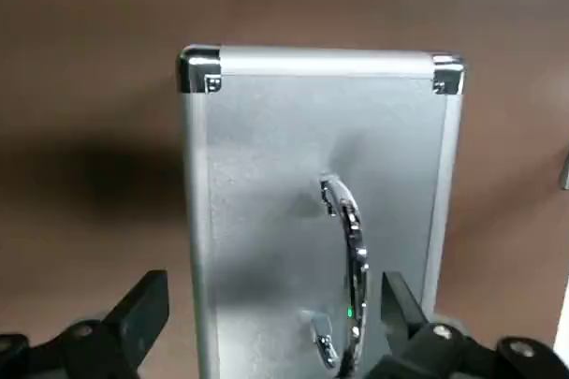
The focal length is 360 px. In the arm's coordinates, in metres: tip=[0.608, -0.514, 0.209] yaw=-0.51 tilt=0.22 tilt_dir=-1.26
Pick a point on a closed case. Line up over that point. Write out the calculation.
Closed case: at (267, 211)
Where the gripper would land: (268, 224)
Error right in the image ~ -0.001 m
Error up in the image ~ 0.008 m
Image right, in the arm's axes = (cos(yaw), sin(yaw)) = (cos(-0.51), sin(-0.51)) = (0.873, -0.488)
Image up, in the arm's axes = (-sin(yaw), cos(yaw)) = (0.488, 0.873)
Move = error right * image right + error up * image up = -0.001 * (0.873, -0.488) + 0.008 * (0.488, 0.873) = (0.003, 0.007) m
Target = tip + move = (0.608, -0.514) + (0.003, 0.007) = (0.611, -0.507) m
Length of the move = sqrt(0.003**2 + 0.007**2) = 0.008 m
Lined up before the move (within 0.02 m)? 0.008 < 0.02, so yes
